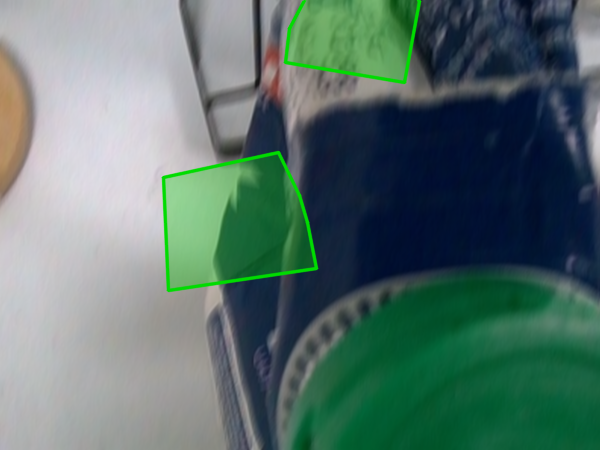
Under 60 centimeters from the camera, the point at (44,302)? Yes
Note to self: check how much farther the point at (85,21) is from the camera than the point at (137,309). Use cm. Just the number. 5.7
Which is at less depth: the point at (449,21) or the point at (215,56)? point at (449,21)
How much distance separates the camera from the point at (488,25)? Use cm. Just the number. 6.1
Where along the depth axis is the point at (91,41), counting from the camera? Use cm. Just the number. 30.3
